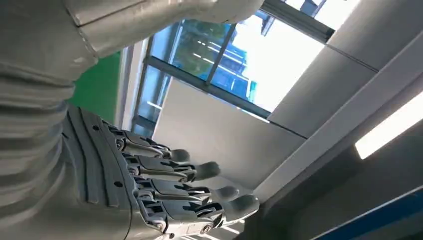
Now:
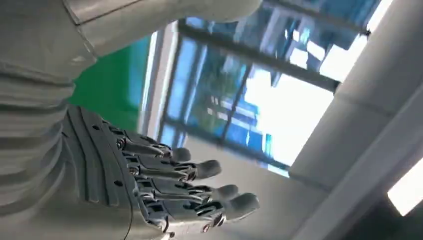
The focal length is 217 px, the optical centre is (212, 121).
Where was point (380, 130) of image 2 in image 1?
[361, 84]
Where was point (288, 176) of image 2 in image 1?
[268, 122]
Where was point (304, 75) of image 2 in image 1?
[297, 21]
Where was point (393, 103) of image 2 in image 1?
[379, 58]
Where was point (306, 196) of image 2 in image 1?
[282, 142]
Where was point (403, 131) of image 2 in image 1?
[381, 87]
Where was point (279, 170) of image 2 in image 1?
[260, 117]
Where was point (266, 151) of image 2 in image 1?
[250, 98]
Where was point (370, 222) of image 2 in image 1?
[335, 166]
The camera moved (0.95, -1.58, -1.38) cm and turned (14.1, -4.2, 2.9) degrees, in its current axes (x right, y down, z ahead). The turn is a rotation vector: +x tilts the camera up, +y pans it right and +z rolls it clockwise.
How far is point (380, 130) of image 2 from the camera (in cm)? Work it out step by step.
Match in image 1: (361, 84)
Lens distortion: small
With the camera's turn undone = (361, 84) rotated by (-14.1, 4.2, -2.9) degrees = (382, 129)
Parallax in x = 382 - 380 = 2 px, too small to triangulate
Depth: about 242.8 cm
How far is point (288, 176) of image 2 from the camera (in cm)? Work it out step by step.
Match in image 1: (268, 122)
Lens distortion: small
With the camera's turn undone = (268, 122) rotated by (-14.1, 4.2, -2.9) degrees = (289, 174)
Parallax in y = 174 - 176 = -2 px, too small to triangulate
Depth: about 302.2 cm
